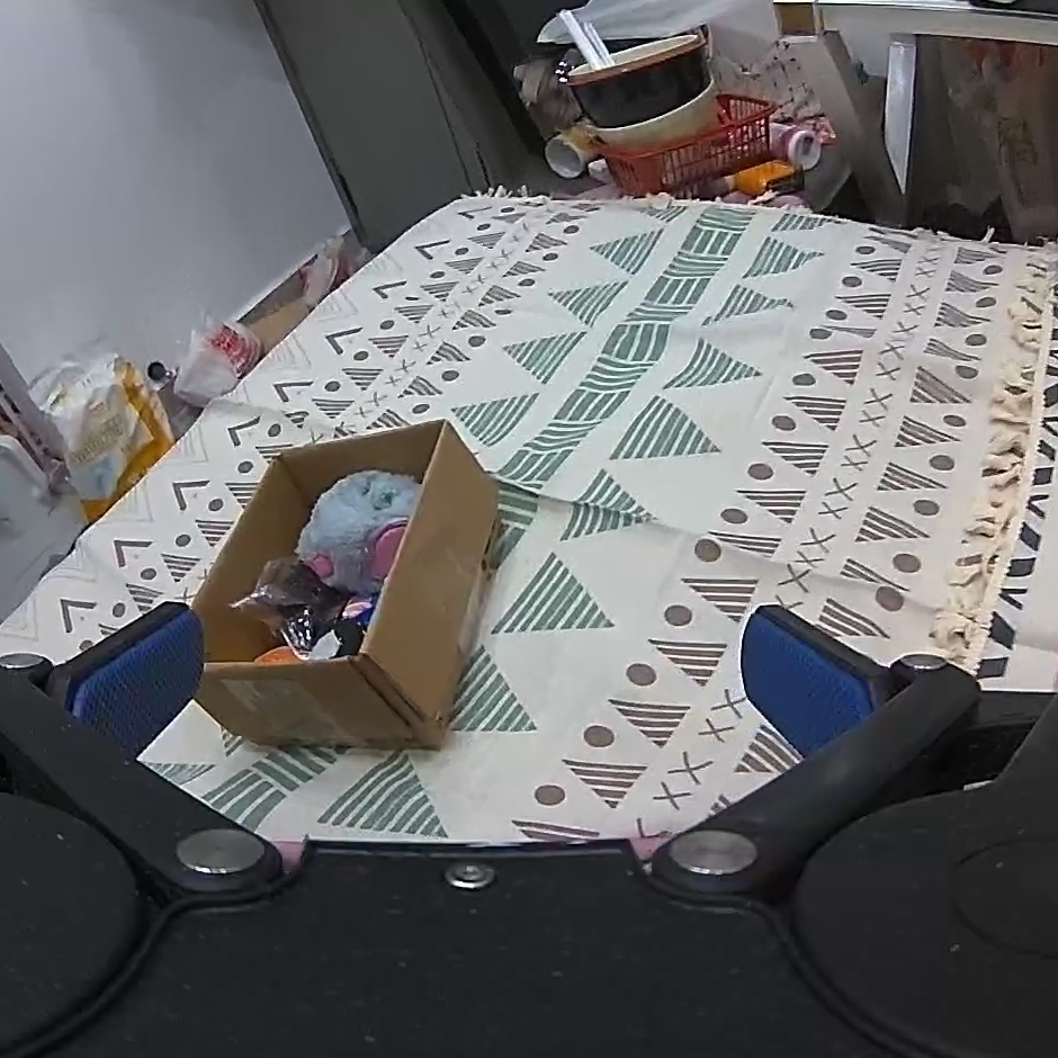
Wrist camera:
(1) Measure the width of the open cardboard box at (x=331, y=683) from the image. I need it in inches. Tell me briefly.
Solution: Just about 7.3 inches.
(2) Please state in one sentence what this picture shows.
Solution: The picture shows a robotic gripper facing a surface covered with a patterned cloth, on which an open cardboard box holding a fluffy blue toy and other items has been placed.
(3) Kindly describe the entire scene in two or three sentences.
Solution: A cream cloth printed with green and brown geometric shapes covers a broad surface, and an open box containing a plush object and several small items rests on it. Two black gripper arms with blue pads extend from the bottom of the view. In the background, a red basket, a dark bowl and assorted packages are gathered beyond the far edge of the cloth, while a yellow and white bag lies to the left.
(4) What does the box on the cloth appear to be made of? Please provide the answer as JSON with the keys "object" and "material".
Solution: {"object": "box", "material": "cardboard"}
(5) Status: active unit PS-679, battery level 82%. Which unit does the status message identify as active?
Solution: Unit PS-679.
